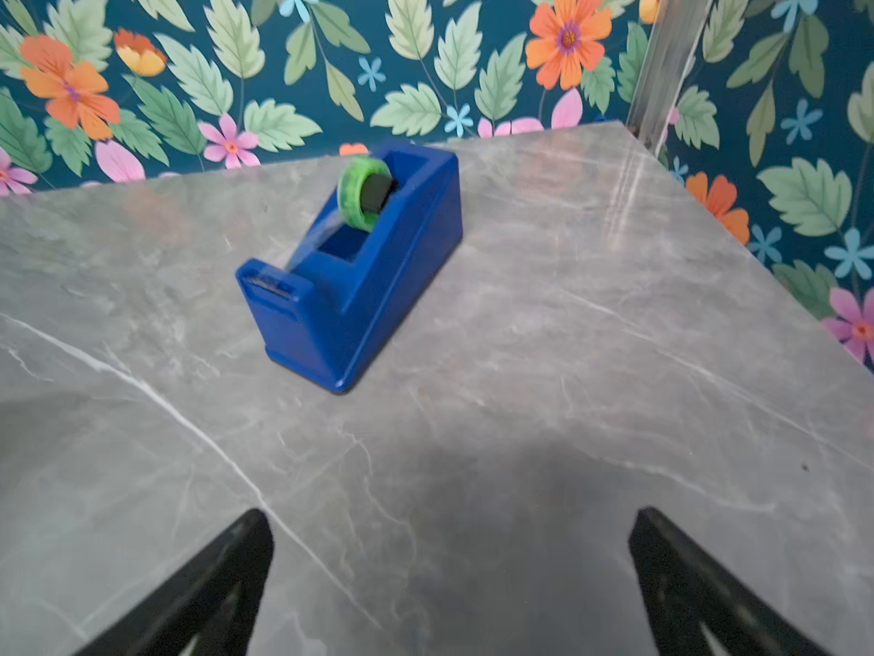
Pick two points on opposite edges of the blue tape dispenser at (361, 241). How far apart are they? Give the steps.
Actual span: about 16.1 cm
Edges: (271, 359), (433, 149)
Span in pixels = sqrt((433 - 271)^2 + (359 - 149)^2) = 265 px
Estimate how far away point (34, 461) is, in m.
0.20
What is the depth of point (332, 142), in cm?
40.0
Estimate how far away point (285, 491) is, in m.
0.18
